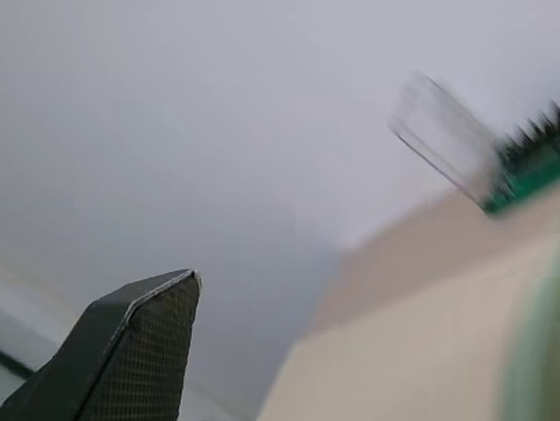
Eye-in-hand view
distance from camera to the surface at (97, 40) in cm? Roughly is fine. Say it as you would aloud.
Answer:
eighty-four centimetres
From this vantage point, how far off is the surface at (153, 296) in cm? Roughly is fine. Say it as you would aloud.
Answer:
eight centimetres
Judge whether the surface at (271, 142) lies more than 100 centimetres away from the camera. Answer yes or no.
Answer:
no
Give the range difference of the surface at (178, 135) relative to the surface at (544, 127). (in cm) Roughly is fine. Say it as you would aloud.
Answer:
thirty-three centimetres
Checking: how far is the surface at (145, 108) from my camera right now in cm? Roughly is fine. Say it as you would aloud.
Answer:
eighty-eight centimetres
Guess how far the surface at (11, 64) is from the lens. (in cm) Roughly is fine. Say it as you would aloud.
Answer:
ninety-three centimetres
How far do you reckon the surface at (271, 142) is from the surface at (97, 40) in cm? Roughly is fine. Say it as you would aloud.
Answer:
twenty-nine centimetres
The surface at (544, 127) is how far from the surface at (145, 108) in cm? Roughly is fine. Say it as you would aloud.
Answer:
fifty-eight centimetres
